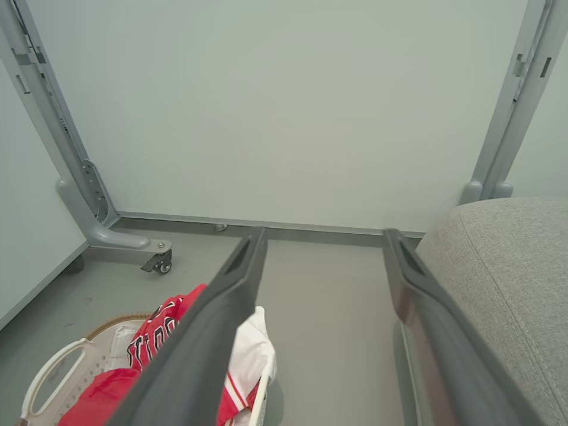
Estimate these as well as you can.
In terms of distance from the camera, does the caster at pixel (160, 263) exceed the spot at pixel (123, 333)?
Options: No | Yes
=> Yes
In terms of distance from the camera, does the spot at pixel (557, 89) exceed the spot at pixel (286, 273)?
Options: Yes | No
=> No
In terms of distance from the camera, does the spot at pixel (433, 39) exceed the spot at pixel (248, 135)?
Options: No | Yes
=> No
